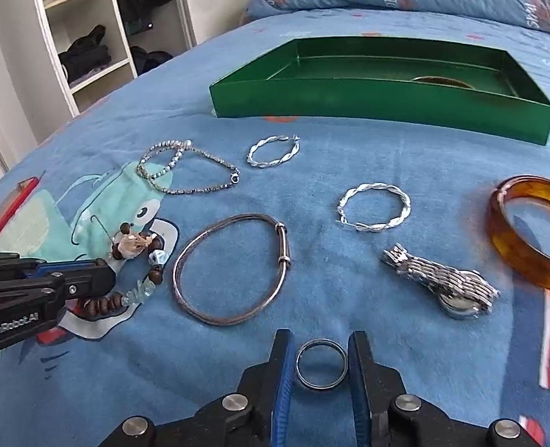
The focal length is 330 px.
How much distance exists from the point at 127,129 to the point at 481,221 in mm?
389

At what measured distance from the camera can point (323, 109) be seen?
0.856ft

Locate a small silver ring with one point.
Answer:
[320,364]

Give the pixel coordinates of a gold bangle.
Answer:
(441, 81)

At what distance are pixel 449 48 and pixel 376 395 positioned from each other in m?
0.433

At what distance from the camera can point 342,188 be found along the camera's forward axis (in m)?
0.190

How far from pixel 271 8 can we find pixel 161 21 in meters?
0.572

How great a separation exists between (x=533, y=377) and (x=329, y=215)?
0.128 metres

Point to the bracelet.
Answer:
[137, 241]

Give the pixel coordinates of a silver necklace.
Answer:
(186,172)

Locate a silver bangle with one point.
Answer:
(228, 263)

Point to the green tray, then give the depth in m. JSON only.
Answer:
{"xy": [367, 105], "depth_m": 0.242}

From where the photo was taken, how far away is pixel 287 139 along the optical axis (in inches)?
9.75

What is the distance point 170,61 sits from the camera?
762 millimetres

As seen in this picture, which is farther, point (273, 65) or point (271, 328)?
point (273, 65)

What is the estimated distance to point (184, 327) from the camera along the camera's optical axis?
0.149 metres

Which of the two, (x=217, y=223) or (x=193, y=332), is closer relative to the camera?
(x=193, y=332)

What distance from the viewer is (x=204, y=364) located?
0.432 ft

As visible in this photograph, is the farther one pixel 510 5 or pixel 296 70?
pixel 510 5

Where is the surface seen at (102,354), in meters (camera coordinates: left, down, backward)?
(0.095, 0.066, -0.149)

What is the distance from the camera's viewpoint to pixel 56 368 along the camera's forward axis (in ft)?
0.484

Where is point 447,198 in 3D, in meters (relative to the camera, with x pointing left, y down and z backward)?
(-0.094, -0.016, -0.163)

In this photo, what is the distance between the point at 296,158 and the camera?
226 mm
